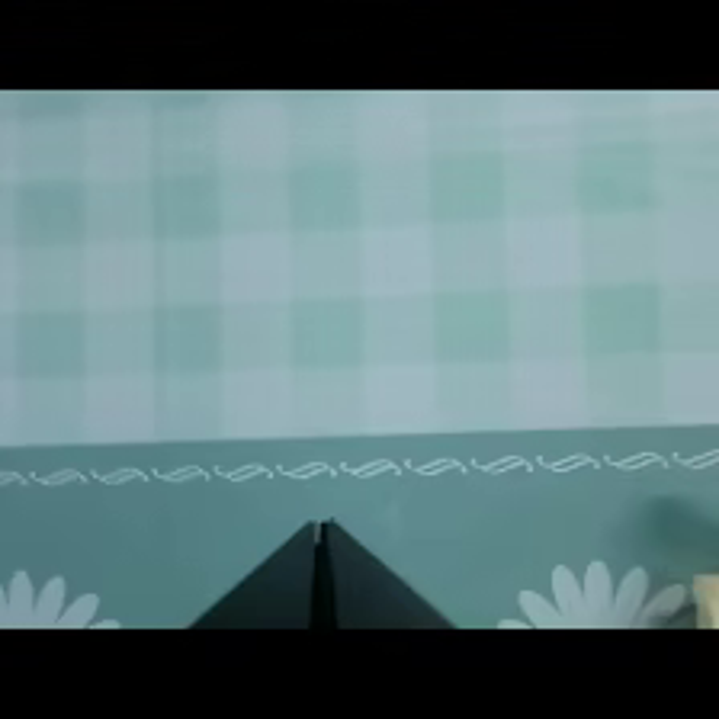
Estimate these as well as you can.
**Along the viewing direction, how far away is the spot at column 566, row 483?**
40.3 cm.

**need distance the spot at column 142, row 306 to the spot at column 566, row 483**
26.1 cm.

**Depth of the spot at column 329, row 483 from the viewer?**
41.6 cm.

**Is the spot at column 338, row 158 more than 71 cm from where the picture was taken? (Y/N)**
N.

**Camera-to-spot at column 316, row 268 range?**
42.2 cm.

**Camera-to-spot at column 389, row 438 range?**
41.3 cm.

